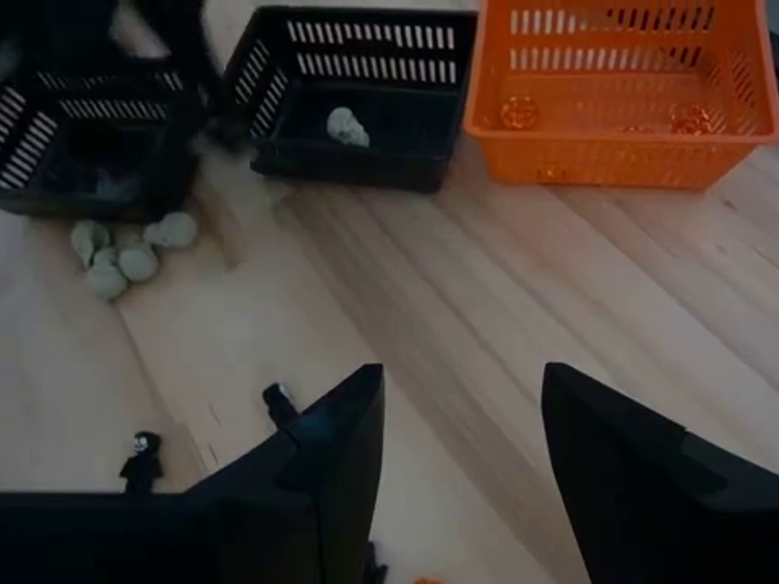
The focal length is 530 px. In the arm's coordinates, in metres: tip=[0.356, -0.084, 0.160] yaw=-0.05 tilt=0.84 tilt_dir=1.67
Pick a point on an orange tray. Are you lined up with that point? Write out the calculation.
Orange tray: at (624, 90)
Where the gripper would land, going straight down: (490, 489)
Error right in the image ≈ 0.104 m
Error up in the image ≈ 0.244 m
Image right, in the arm's axes = (cos(yaw), sin(yaw)) = (cos(-0.05), sin(-0.05)) = (0.999, -0.050)
Image up, in the arm's axes = (-sin(yaw), cos(yaw)) = (0.050, 0.999)
Move = error right · image right + error up · image up = 0.104 · (0.999, -0.050) + 0.244 · (0.050, 0.999) = (0.116, 0.239) m
New position = tip + move = (0.356, -0.084) + (0.116, 0.239) = (0.472, 0.155) m
Distance to move = √(0.116² + 0.239²) = 0.266 m
Lined up (within 0.02 m)? 0.266 ≥ 0.02, so no
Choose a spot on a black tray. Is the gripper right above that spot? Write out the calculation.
Black tray: at (65, 140)
Where the gripper would land, going straight down: (490, 489)
Error right in the image ≈ -0.305 m
Error up in the image ≈ 0.256 m
Image right, in the arm's axes = (cos(yaw), sin(yaw)) = (cos(-0.05), sin(-0.05)) = (0.999, -0.050)
Image up, in the arm's axes = (-sin(yaw), cos(yaw)) = (0.050, 0.999)
Move = error right · image right + error up · image up = -0.305 · (0.999, -0.050) + 0.256 · (0.050, 0.999) = (-0.292, 0.271) m
New position = tip + move = (0.356, -0.084) + (-0.292, 0.271) = (0.064, 0.187) m
Distance to move = √((-0.292)² + 0.271²) = 0.398 m
Lined up (within 0.02 m)? 0.398 ≥ 0.02, so no
